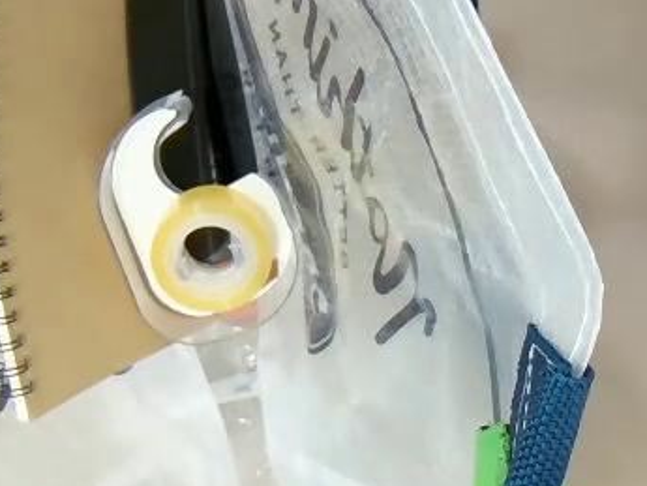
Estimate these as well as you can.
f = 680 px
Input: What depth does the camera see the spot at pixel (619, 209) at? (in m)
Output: 0.294 m.
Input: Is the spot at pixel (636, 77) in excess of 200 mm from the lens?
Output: Yes.
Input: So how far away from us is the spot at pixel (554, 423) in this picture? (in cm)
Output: 10.7 cm.
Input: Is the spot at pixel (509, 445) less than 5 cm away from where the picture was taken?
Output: No.
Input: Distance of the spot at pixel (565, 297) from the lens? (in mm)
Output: 116 mm.
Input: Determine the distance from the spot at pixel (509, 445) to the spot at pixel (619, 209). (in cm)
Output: 21.1 cm.
